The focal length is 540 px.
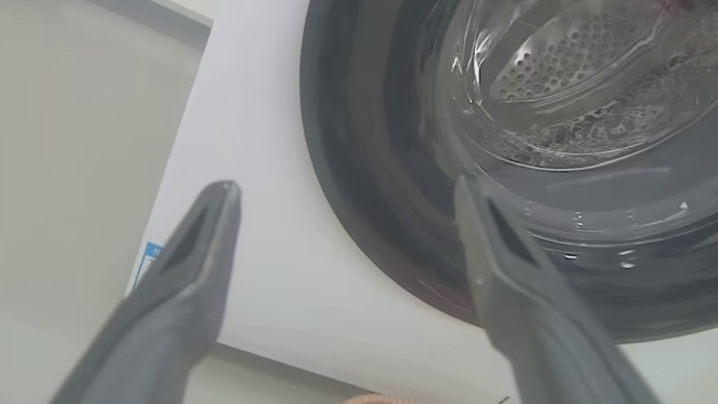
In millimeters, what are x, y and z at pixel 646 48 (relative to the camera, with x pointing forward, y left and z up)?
(393, -216, 115)

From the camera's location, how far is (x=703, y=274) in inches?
16.24

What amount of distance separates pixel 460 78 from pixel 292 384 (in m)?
0.414

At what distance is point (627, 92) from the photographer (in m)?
0.414

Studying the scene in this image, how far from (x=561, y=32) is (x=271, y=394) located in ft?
1.571

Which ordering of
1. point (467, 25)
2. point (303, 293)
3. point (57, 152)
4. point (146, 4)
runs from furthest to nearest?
point (146, 4), point (57, 152), point (303, 293), point (467, 25)

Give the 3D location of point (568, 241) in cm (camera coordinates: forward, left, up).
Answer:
(44.6, -17.2, -3.2)

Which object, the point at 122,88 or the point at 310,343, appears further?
the point at 122,88

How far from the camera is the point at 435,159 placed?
1.383 feet

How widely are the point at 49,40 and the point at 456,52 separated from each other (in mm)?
816

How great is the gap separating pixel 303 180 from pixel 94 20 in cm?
80.0

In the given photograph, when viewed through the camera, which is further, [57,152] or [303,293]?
[57,152]

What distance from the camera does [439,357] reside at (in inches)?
23.63

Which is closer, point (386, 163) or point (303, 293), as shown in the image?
point (386, 163)

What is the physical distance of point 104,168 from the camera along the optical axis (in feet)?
2.465

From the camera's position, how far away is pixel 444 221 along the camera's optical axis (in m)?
0.439

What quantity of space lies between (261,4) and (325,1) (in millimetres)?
55

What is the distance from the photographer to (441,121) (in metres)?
0.414

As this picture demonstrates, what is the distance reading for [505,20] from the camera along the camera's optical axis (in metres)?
0.384

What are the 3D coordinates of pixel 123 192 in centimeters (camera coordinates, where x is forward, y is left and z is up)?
(73.5, 32.2, 1.2)

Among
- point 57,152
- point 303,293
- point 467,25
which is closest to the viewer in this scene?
point 467,25

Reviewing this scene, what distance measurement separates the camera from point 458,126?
1.403 ft

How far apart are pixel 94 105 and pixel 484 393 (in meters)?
0.701
